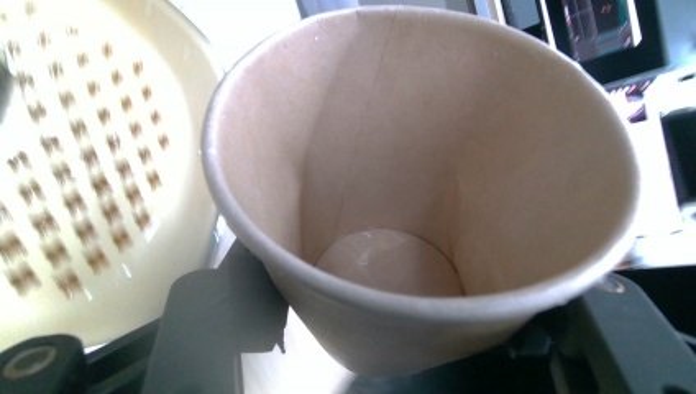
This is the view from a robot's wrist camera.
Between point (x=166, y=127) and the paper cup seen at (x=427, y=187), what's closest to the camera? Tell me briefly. The closer one is the paper cup seen at (x=427, y=187).
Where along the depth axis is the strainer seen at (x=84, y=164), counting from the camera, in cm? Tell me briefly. The strainer seen at (x=84, y=164) sits about 13.4 cm away.
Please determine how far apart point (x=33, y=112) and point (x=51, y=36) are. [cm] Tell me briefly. About 3.1 cm.
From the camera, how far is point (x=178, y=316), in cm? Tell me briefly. Roughly 6.1 cm.
